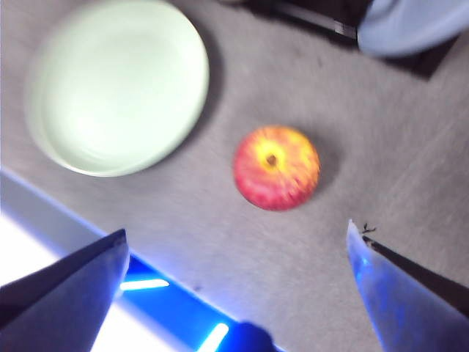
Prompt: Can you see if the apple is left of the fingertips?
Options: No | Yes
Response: No

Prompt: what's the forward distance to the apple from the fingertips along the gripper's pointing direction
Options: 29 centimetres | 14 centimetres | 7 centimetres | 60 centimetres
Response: 14 centimetres

